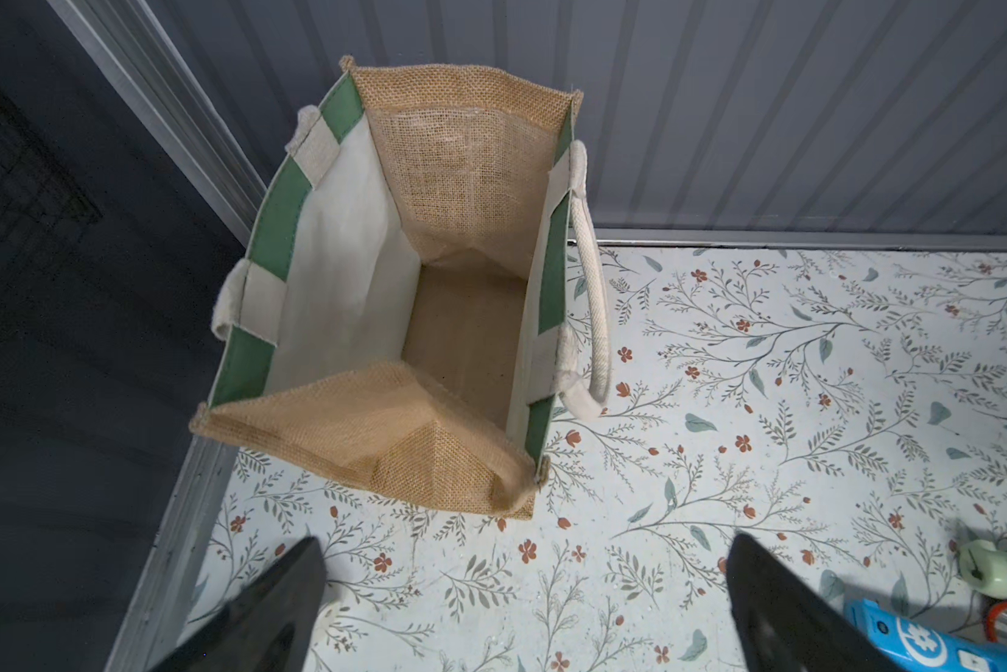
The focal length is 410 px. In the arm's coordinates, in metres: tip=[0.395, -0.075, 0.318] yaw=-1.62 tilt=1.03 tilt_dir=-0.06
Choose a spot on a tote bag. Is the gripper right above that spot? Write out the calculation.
Tote bag: at (391, 323)
Spot straight below the gripper: (517, 585)
Offset right in the image ~ -0.134 m
Offset up in the image ~ 0.223 m
Image right, in the arm's axes = (cos(yaw), sin(yaw)) = (cos(-1.62), sin(-1.62)) = (-0.049, -0.999)
Image up, in the arm's axes = (-sin(yaw), cos(yaw)) = (0.999, -0.049)
Move = offset right * image right + offset up * image up = -0.134 * (-0.049, -0.999) + 0.223 * (0.999, -0.049) = (0.229, 0.123) m
Goal = tip + move = (0.395, -0.075) + (0.229, 0.123) = (0.624, 0.048) m
Length of the move = sqrt(0.229**2 + 0.123**2) = 0.260 m
Lined up (within 0.02 m)? 0.260 >= 0.02, so no
